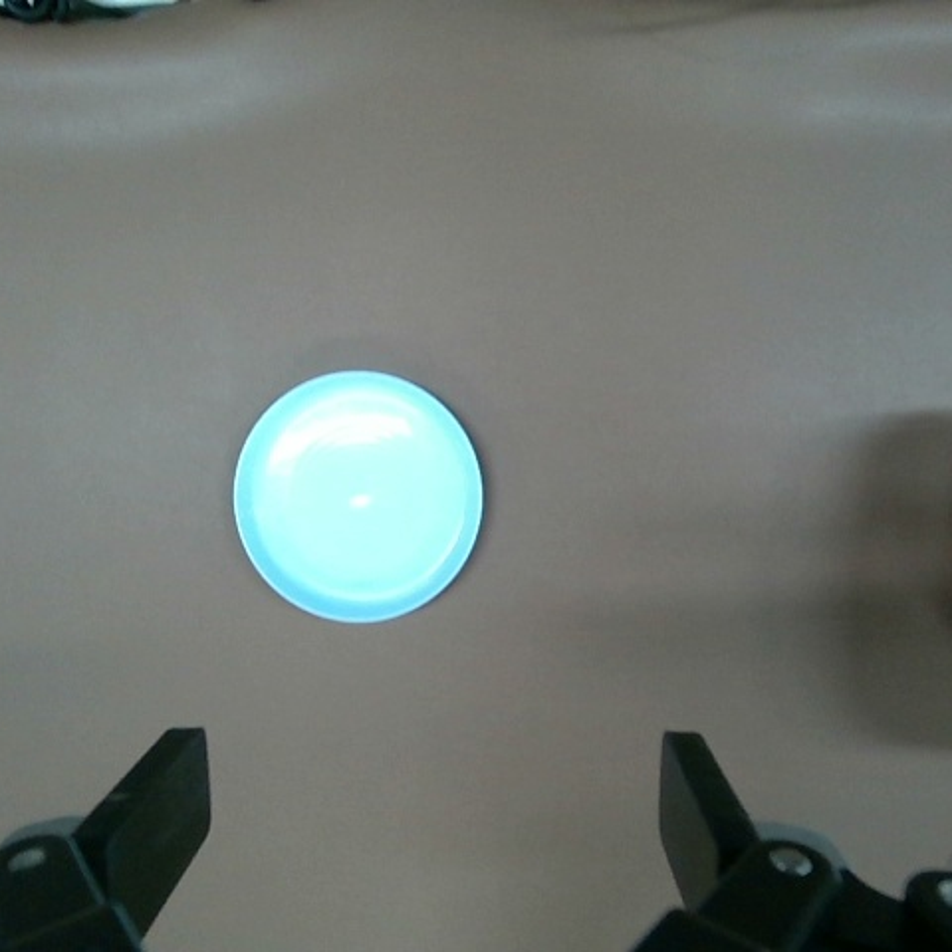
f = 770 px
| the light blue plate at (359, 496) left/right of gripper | left |
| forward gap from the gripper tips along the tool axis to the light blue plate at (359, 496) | 0.419 metres |
